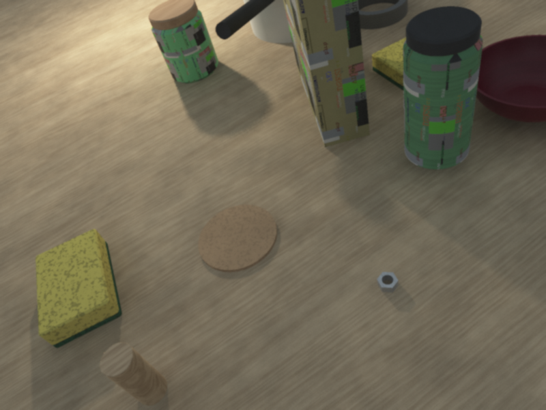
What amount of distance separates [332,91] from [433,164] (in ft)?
0.442

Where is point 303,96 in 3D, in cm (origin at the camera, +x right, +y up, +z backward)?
(4.3, 15.5, -62.9)

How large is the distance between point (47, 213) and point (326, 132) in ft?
1.243

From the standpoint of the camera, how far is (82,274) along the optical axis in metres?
0.458

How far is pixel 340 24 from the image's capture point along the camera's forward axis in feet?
1.432

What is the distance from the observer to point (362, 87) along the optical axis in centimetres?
49.3

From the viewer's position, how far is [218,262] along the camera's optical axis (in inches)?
18.14

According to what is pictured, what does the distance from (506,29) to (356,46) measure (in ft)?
1.007

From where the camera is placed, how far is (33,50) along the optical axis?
0.974m

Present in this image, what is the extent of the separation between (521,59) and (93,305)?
0.559m

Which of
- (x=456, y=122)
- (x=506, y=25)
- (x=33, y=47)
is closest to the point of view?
(x=456, y=122)

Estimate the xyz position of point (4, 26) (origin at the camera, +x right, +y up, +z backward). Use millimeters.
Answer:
(-684, 455, -1129)

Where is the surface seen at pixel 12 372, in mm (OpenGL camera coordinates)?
(-255, -164, -433)

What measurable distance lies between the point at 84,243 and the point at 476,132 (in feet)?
1.498

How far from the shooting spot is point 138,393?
1.178 feet

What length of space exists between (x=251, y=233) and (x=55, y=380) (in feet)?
0.767

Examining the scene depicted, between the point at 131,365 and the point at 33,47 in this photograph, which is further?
the point at 33,47

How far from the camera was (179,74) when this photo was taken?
2.334 ft

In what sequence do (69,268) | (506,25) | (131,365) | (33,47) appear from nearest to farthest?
(131,365) → (69,268) → (506,25) → (33,47)

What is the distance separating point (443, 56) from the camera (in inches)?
15.04

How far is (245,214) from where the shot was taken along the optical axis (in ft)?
1.629

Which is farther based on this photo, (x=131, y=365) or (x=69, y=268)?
(x=69, y=268)

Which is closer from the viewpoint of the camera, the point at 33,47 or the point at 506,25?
the point at 506,25
